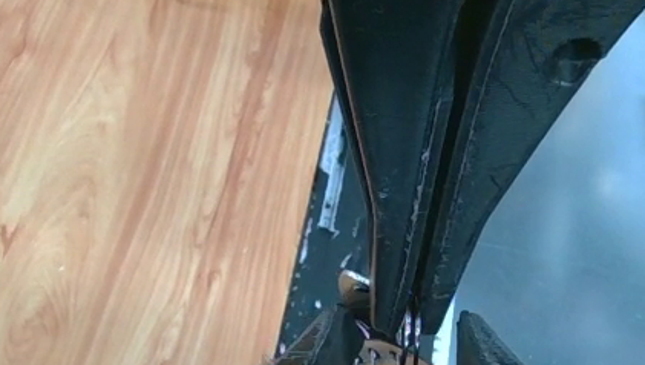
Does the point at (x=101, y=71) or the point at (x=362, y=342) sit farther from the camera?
the point at (x=101, y=71)
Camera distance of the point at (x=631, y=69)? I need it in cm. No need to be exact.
roughly 68 centimeters
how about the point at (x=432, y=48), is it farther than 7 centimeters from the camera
yes
